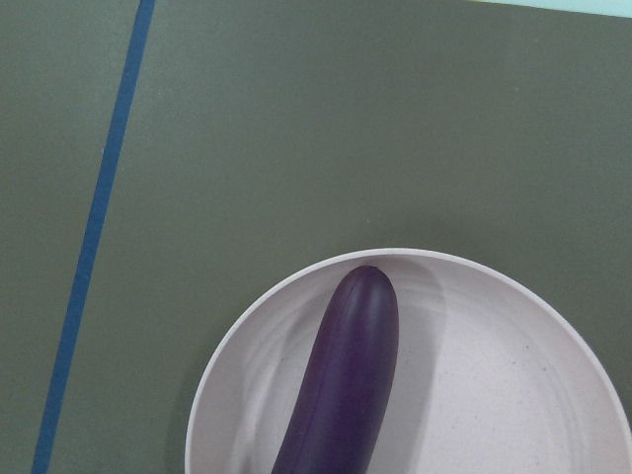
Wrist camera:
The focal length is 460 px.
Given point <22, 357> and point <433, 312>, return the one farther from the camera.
Point <22, 357>.
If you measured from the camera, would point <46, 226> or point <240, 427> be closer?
Point <240, 427>.
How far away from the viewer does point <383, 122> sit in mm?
247 mm.
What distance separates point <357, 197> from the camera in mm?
246 mm.
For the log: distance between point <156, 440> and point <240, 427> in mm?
54 mm.
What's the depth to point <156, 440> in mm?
254 mm.
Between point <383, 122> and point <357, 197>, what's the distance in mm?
43 mm.
